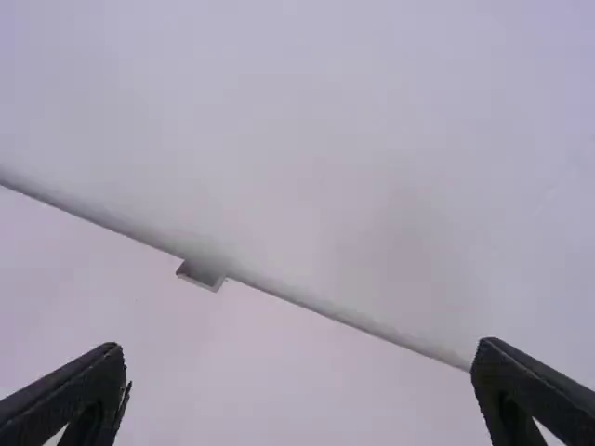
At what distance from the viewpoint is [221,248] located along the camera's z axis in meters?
0.529

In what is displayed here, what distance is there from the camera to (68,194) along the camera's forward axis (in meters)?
0.557

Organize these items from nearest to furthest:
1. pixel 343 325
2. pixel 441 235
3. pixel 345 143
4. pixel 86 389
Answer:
pixel 86 389
pixel 345 143
pixel 441 235
pixel 343 325

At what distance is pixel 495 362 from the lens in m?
0.084

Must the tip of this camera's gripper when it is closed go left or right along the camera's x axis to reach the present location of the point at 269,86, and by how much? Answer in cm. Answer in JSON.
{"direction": "left", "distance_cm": 3.0}

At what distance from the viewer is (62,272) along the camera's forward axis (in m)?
0.472

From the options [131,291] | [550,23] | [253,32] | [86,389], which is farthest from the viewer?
[131,291]

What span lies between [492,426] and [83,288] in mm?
497

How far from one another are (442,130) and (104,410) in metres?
0.341

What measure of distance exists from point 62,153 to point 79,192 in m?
0.065

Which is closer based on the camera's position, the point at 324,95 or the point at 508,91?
the point at 508,91

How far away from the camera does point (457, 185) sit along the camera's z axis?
0.368 metres

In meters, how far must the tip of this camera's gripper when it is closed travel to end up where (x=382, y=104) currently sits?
0.301

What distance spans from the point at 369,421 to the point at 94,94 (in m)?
0.510

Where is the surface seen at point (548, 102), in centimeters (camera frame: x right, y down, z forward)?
(21.0, -10.5, 30.4)

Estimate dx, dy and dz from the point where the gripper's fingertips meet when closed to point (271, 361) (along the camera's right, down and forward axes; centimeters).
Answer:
(-3.5, 13.3, 35.9)

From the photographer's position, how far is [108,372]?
3.43 inches

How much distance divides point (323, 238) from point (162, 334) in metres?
0.232

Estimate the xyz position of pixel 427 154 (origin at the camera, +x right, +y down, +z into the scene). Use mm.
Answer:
(127, -72, 359)

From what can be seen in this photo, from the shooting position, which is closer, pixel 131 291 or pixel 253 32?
pixel 253 32

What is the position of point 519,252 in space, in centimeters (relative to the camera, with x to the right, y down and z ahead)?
(23.9, 2.7, 39.2)

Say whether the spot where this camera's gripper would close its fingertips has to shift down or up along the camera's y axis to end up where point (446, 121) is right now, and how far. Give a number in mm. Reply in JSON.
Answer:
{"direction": "up", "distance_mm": 133}

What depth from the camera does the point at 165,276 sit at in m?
0.507

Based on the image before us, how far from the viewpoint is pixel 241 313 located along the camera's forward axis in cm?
49.3

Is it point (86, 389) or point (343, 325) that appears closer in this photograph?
point (86, 389)

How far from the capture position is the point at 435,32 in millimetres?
298

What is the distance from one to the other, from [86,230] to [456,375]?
1.857 feet
